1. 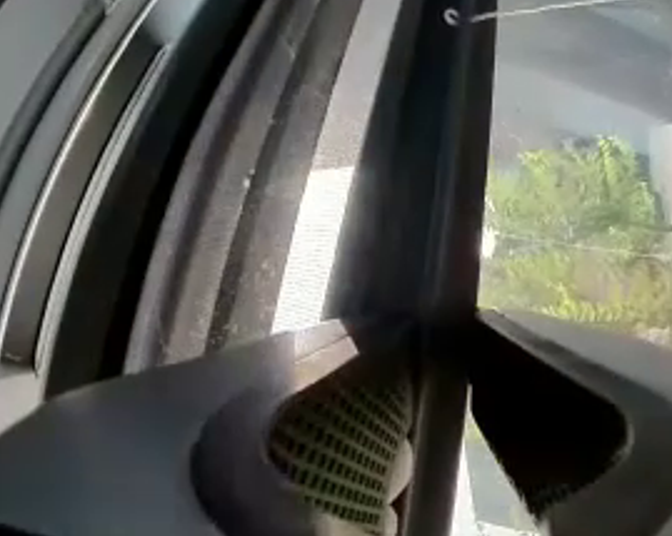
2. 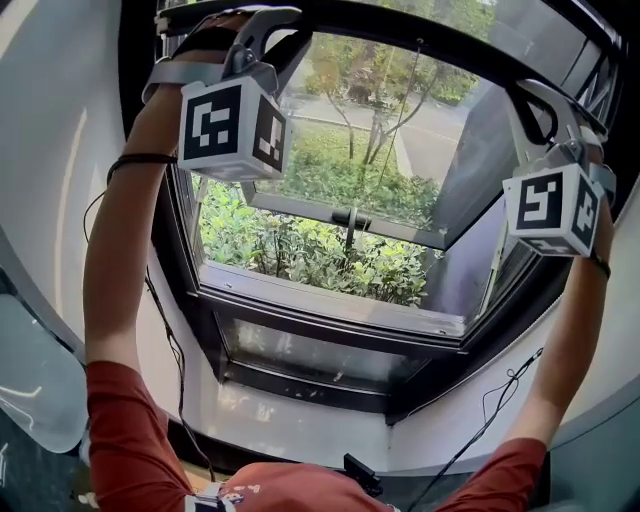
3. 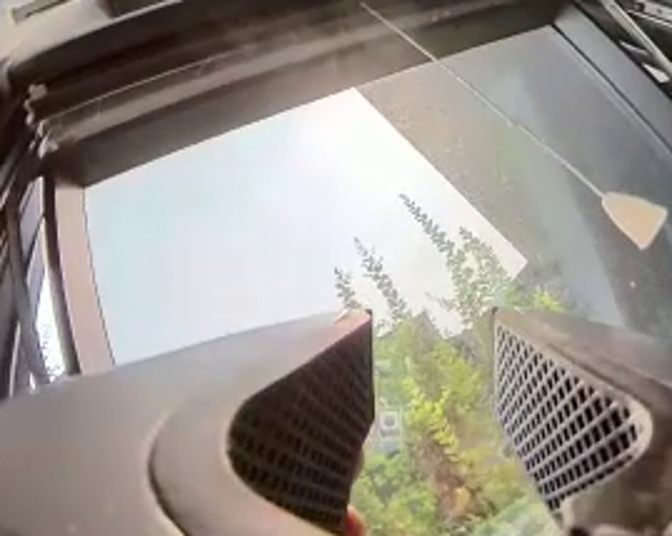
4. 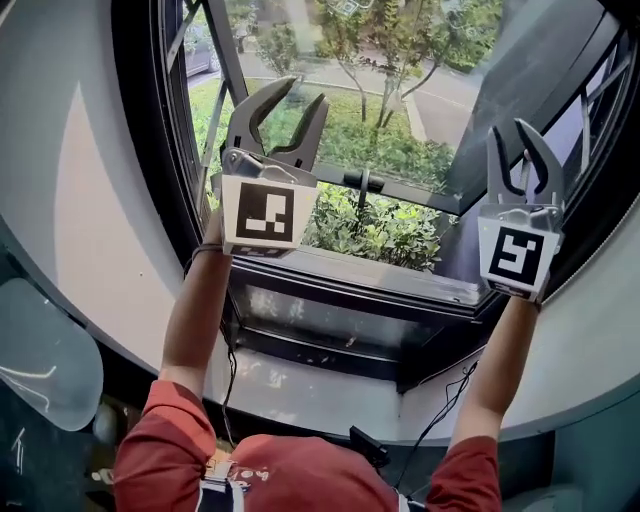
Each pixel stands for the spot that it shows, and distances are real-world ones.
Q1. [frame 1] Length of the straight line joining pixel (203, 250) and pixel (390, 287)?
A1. As the crow flies, pixel (203, 250) to pixel (390, 287) is 17.1 cm.

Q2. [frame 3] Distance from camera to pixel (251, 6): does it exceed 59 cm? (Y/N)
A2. N

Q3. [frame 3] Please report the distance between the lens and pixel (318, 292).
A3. Pixel (318, 292) lies at roughly 33.5 cm from the camera.

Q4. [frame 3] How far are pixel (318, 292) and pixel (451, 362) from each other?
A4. Measured in 3D, the distance from pixel (318, 292) to pixel (451, 362) is 12.3 cm.

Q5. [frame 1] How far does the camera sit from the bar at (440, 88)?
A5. The estimated depth of the bar at (440, 88) from the camera is 11.6 cm.

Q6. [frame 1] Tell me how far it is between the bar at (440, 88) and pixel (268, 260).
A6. The real-world distance between the bar at (440, 88) and pixel (268, 260) is approximately 20.1 cm.

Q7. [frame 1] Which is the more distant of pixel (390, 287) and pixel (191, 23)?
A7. Depth comparison of pixel (390, 287) and pixel (191, 23): the farther is pixel (191, 23).

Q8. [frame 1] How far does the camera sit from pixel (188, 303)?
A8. Pixel (188, 303) appears at a camera distance of 25.1 cm.

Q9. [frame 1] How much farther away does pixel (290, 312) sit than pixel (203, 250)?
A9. Measured from the camera, pixel (290, 312) sits behind pixel (203, 250) by 3.9 cm.

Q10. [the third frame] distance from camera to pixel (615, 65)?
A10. The distance from the camera to pixel (615, 65) is 34.2 cm.

